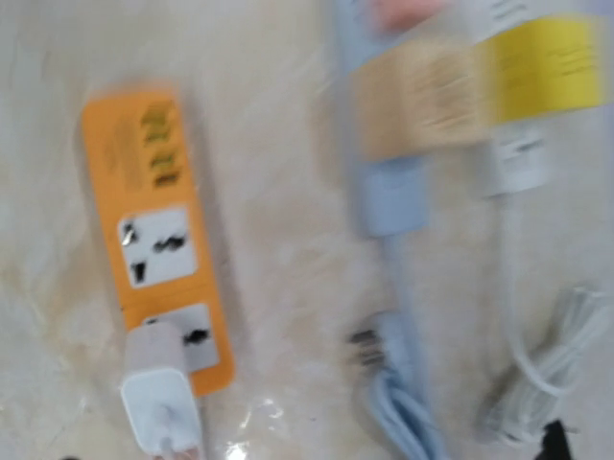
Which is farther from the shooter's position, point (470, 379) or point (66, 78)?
point (470, 379)

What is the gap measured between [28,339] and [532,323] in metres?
0.38

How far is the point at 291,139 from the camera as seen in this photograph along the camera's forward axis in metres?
0.30

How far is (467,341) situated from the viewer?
0.36 meters

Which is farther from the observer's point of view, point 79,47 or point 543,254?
point 543,254

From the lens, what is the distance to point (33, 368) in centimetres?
23.9

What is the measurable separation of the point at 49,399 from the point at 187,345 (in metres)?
0.09

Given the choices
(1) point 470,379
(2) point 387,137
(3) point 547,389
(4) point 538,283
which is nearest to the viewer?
(2) point 387,137

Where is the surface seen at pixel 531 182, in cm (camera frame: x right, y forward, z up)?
(17.3, 34.9, 3.6)

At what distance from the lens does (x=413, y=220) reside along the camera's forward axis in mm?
306

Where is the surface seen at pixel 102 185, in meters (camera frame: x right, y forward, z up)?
(-0.097, 0.226, 0.022)

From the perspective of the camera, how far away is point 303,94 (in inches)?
11.89

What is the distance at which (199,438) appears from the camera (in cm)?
19.8

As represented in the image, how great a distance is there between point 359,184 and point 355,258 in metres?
0.05

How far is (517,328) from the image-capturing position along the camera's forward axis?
38.8 cm

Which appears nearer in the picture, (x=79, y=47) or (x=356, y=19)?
(x=79, y=47)

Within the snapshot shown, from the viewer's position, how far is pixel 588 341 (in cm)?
38.3

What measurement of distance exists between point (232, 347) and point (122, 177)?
120mm

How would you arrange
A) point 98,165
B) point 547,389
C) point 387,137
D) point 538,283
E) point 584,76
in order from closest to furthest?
point 98,165 → point 387,137 → point 584,76 → point 547,389 → point 538,283

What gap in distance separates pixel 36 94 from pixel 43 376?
152 millimetres

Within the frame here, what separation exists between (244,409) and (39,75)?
0.743 feet

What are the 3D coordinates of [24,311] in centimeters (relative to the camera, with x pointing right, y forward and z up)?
(-14.8, 23.8, -4.3)

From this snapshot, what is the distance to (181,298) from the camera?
24.3 centimetres
